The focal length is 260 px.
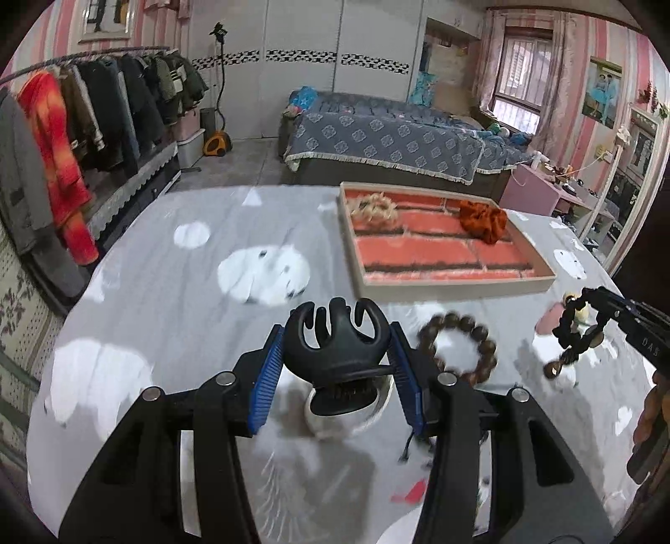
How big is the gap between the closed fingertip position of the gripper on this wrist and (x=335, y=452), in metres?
0.116

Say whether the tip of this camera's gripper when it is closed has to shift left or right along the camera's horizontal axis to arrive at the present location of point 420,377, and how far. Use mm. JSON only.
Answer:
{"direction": "right", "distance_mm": 28}

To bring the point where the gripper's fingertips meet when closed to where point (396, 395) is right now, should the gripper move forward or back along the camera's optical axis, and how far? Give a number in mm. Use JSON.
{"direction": "forward", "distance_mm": 75}

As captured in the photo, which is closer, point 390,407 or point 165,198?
point 390,407

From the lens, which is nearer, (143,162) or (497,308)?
(497,308)

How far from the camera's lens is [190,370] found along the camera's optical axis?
197mm

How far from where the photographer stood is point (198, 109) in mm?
2257

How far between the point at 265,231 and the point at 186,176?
2433 mm

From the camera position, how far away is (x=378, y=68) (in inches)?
101.24

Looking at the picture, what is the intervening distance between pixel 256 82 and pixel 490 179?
286.4 cm

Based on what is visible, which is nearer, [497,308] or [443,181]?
[497,308]

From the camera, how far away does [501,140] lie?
186.2 cm

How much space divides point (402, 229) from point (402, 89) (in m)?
3.411

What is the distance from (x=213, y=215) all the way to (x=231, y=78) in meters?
3.260

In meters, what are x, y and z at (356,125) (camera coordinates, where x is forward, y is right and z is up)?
(1.331, 0.125, 0.814)

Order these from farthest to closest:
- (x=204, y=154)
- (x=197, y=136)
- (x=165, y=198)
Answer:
(x=204, y=154) → (x=197, y=136) → (x=165, y=198)

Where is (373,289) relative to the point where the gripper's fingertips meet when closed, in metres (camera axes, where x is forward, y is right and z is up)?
(0.136, 0.040, 0.011)

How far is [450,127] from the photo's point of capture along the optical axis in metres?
2.143

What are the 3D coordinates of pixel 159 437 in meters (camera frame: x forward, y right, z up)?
(0.045, -0.046, -0.045)

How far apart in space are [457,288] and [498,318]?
7.6 cm

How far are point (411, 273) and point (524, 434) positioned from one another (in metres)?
0.287

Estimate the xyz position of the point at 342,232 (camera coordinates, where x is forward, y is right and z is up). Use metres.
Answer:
(0.372, 0.011, 0.049)

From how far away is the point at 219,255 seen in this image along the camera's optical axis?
311 mm

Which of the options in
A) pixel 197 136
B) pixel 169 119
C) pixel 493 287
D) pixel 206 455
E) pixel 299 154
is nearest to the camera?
pixel 206 455

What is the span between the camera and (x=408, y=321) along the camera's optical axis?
26.9 cm

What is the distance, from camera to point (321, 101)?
2.435 m

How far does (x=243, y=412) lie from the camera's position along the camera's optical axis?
0.200ft
